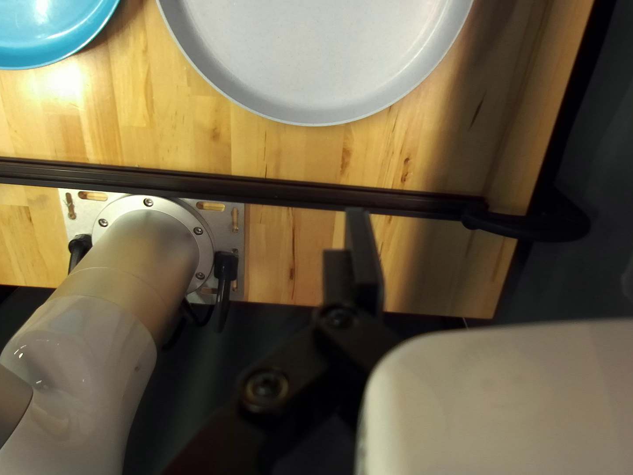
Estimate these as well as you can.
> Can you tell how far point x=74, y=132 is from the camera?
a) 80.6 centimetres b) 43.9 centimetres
b
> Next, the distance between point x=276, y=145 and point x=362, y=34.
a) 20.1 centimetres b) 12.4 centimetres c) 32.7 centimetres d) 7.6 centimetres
b
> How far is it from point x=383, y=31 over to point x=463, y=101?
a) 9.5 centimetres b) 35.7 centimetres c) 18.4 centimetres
a
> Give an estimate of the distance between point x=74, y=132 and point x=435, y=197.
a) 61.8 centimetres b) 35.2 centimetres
b
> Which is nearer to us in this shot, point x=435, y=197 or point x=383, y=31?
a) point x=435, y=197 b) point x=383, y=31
b
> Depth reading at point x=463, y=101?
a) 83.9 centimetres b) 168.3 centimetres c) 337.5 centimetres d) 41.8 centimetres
d
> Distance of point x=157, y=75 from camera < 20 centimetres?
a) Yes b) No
b
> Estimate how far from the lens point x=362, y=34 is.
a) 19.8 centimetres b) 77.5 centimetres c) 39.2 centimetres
c
